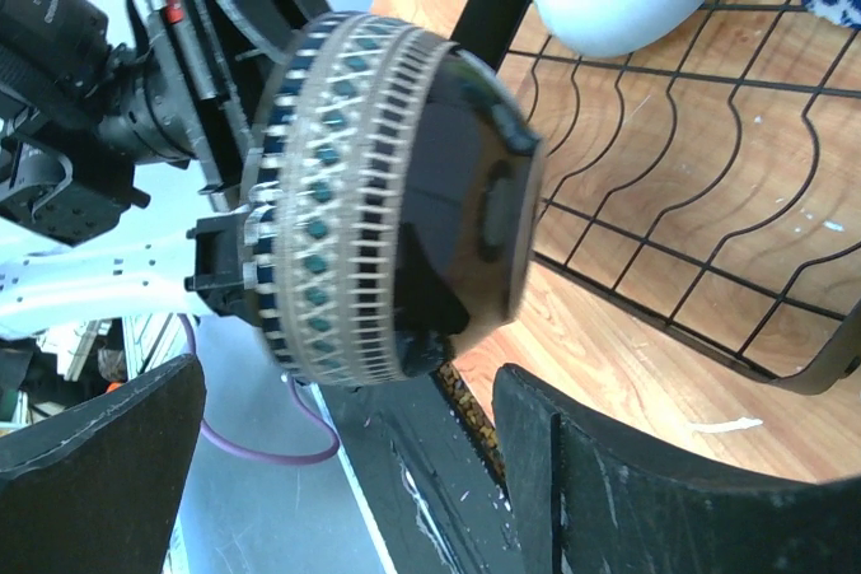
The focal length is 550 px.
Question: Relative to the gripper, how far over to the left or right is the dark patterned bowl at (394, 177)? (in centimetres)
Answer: Right 1.2 cm

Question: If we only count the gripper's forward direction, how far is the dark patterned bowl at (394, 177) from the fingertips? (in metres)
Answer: 0.014 m

